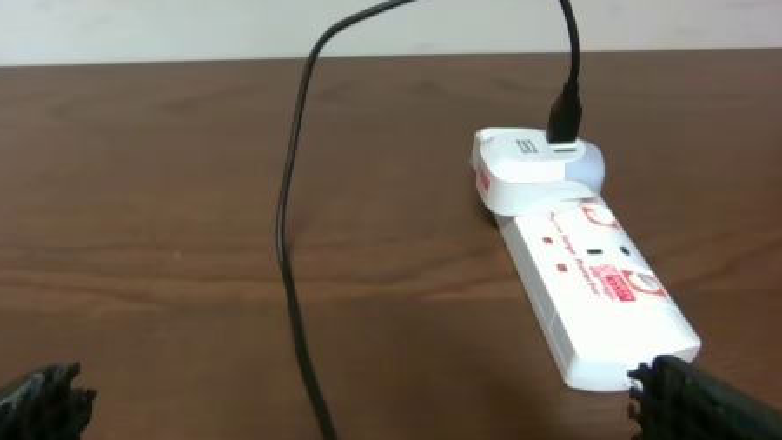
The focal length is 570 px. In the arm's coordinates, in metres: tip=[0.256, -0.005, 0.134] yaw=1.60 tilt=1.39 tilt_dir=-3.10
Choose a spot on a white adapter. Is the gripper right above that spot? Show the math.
White adapter: at (612, 319)
Where the gripper would land: below the image
Gap right in the image ≈ 0.118 m
Gap up in the image ≈ 0.128 m
Image right, in the arm's axes = (cos(yaw), sin(yaw)) = (cos(1.60), sin(1.60)) = (-0.029, 1.000)
Image up, in the arm's axes = (-sin(yaw), cos(yaw)) = (-1.000, -0.029)
Move = gap right · image right + gap up · image up = 0.118 · (-0.029, 1.000) + 0.128 · (-1.000, -0.029) = (-0.131, 0.114) m
Target = tip + move = (0.256, -0.005) + (-0.131, 0.114) = (0.125, 0.109) m
Distance to move = √((-0.131)² + 0.114²) = 0.174 m
Lined up (within 0.02 m)? 0.174 ≥ 0.02, so no
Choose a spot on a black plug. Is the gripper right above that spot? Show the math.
Black plug: at (565, 117)
Where the gripper would land: below the image
Gap right in the image ≈ 0.120 m
Gap up in the image ≈ 0.235 m
Image right, in the arm's axes = (cos(yaw), sin(yaw)) = (cos(1.60), sin(1.60)) = (-0.029, 1.000)
Image up, in the arm's axes = (-sin(yaw), cos(yaw)) = (-1.000, -0.029)
Move = gap right · image right + gap up · image up = 0.120 · (-0.029, 1.000) + 0.235 · (-1.000, -0.029) = (-0.238, 0.113) m
Target = tip + move = (0.256, -0.005) + (-0.238, 0.113) = (0.018, 0.108) m
Distance to move = √((-0.238)² + 0.113²) = 0.263 m
Lined up (within 0.02 m)? 0.263 ≥ 0.02, so no
